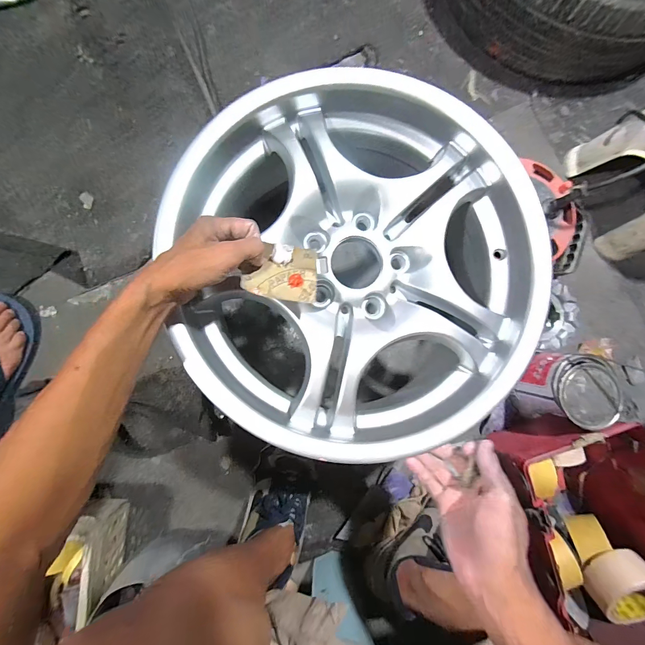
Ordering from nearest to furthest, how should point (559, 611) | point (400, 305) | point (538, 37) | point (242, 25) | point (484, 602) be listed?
point (484, 602) < point (400, 305) < point (559, 611) < point (538, 37) < point (242, 25)

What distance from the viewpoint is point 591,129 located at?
0.651m

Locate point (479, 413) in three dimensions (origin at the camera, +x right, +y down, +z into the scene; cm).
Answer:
(18.3, 10.6, 37.7)

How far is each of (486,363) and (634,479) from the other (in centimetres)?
34.4

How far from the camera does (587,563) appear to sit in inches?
20.09

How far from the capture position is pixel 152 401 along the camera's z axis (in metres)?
0.578

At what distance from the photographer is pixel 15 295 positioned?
567mm

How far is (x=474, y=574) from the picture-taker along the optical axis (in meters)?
0.283

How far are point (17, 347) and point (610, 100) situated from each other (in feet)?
4.023

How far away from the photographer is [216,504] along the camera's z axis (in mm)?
570

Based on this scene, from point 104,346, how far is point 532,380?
1.969ft

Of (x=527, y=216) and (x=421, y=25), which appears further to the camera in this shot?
(x=421, y=25)

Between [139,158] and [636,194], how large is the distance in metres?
0.975

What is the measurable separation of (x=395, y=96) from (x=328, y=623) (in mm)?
585

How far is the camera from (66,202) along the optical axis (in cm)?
59.3

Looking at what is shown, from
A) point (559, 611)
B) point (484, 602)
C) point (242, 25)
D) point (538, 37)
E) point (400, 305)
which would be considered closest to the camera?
point (484, 602)

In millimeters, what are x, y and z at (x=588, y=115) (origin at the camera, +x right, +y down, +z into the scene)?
(537, -418, 653)

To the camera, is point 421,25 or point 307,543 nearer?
point 307,543

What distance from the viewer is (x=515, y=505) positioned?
0.302 metres

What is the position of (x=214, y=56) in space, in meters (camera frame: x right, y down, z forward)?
(-0.209, -0.513, 0.623)

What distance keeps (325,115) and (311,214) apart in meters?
0.145

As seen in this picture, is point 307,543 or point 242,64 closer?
point 307,543

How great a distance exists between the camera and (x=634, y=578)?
466 millimetres
